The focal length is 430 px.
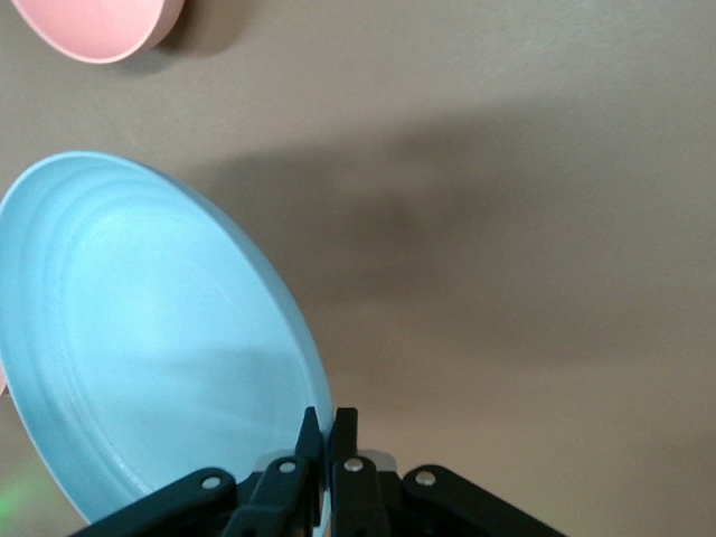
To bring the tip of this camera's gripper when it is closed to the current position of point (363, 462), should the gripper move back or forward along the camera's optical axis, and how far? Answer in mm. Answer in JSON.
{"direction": "back", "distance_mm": 46}

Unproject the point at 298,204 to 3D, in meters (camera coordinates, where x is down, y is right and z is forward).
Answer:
(-0.055, -0.053, 0.364)

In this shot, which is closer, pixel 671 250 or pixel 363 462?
pixel 363 462

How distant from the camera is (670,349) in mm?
331

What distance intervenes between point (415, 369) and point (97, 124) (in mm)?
362

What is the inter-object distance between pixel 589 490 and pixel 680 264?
23.2cm

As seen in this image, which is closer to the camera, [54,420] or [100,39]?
[54,420]

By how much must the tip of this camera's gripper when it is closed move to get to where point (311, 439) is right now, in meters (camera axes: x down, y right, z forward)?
(-0.007, -0.005, -0.030)

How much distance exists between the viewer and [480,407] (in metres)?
0.40

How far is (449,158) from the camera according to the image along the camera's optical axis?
1.040 ft

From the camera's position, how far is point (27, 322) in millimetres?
208

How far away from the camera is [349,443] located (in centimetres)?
13.2

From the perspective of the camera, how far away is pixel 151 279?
186mm

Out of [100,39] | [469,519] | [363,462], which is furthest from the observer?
[100,39]

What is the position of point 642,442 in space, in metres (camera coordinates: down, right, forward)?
(0.148, 0.242, 0.368)

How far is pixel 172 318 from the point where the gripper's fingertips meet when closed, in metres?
0.09

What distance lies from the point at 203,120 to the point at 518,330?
31.3 cm

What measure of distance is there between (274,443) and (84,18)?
1.131ft

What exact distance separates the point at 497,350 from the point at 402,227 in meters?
0.13

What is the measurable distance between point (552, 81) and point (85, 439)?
0.34m

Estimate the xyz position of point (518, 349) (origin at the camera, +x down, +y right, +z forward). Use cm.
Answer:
(6.7, 13.3, 36.4)

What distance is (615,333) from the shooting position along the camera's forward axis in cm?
33.7

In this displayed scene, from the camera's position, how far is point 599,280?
0.32 metres

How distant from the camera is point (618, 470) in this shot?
0.39 m

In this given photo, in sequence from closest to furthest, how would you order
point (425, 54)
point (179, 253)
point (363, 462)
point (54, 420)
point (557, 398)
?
point (363, 462), point (179, 253), point (54, 420), point (425, 54), point (557, 398)

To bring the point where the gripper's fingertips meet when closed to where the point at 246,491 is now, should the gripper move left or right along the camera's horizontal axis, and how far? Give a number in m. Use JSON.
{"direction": "left", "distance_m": 0.019}

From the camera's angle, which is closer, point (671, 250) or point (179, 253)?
point (179, 253)
